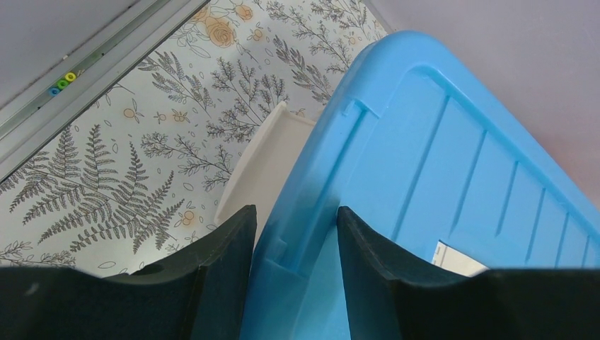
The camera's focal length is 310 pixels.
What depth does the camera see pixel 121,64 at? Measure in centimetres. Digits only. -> 27.5
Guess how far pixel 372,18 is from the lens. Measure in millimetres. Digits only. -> 415
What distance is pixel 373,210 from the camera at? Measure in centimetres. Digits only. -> 15.8
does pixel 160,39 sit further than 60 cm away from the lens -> No.
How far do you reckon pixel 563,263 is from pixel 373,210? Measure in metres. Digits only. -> 0.199
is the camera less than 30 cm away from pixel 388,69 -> Yes.
